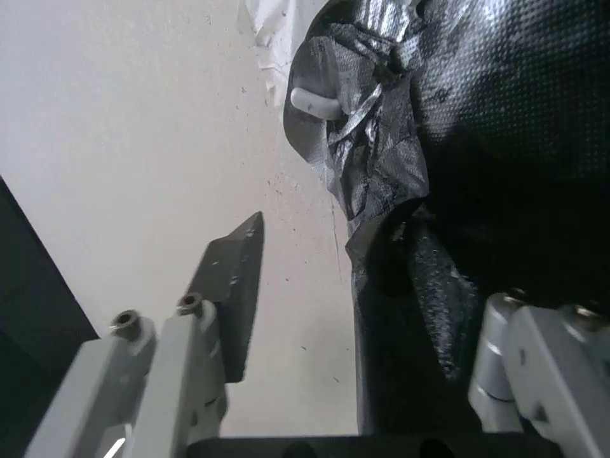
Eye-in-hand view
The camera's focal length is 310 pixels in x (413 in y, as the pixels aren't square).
**From where this photo was taken, how far away is pixel [280, 149]?**
18.7 cm

**Check whether pixel [253, 65] lies at a greater depth than pixel [342, 368].**
nope

**How far is pixel [243, 17] from me, looking through this camera?**
15.5 cm

**Tell me how far it is between pixel [253, 65] and pixel [342, 368].**
19.7 cm

**Can you measure pixel [243, 17] to pixel [280, 149]?**
5.7 cm

